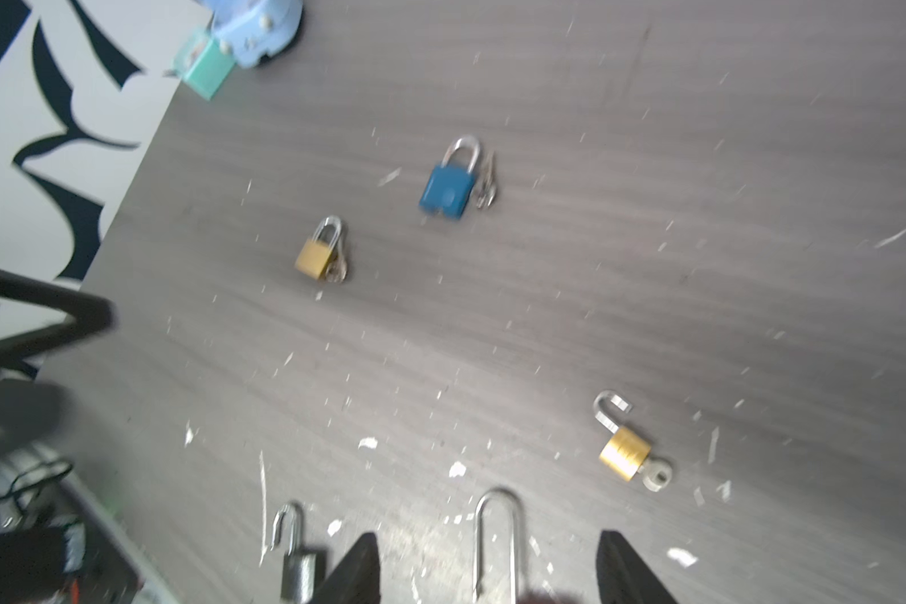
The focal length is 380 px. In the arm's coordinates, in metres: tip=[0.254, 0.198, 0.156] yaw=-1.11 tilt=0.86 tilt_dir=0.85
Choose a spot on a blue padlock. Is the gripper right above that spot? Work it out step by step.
Blue padlock: at (445, 196)
Going straight down, the gripper lands at: (589, 499)
Offset right in the picture ≈ -0.089 m
Offset up in the picture ≈ 0.204 m
Picture right, in the arm's axes = (cos(yaw), sin(yaw)) = (cos(-1.11), sin(-1.11)) = (0.445, -0.896)
Picture up, in the arm's axes = (-sin(yaw), cos(yaw)) = (0.896, 0.445)
Move = offset right · picture right + offset up · picture up = -0.089 · (0.445, -0.896) + 0.204 · (0.896, 0.445) = (0.143, 0.171) m
Goal = tip + move = (0.254, 0.198) + (0.143, 0.171) = (0.397, 0.369) m
Distance to move = √(0.143² + 0.171²) = 0.223 m
Lined up (within 0.02 m)? 0.223 ≥ 0.02, so no
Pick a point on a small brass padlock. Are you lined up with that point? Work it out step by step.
Small brass padlock: at (319, 261)
Going straight down, the gripper lands at: (589, 499)
Offset right in the picture ≈ -0.214 m
Offset up in the picture ≈ 0.180 m
Picture right, in the arm's axes = (cos(yaw), sin(yaw)) = (cos(-1.11), sin(-1.11)) = (0.445, -0.896)
Picture up, in the arm's axes = (-sin(yaw), cos(yaw)) = (0.896, 0.445)
Move = offset right · picture right + offset up · picture up = -0.214 · (0.445, -0.896) + 0.180 · (0.896, 0.445) = (0.066, 0.272) m
Goal = tip + move = (0.254, 0.198) + (0.066, 0.272) = (0.320, 0.470) m
Distance to move = √(0.066² + 0.272²) = 0.280 m
Lined up (within 0.02 m)? 0.280 ≥ 0.02, so no
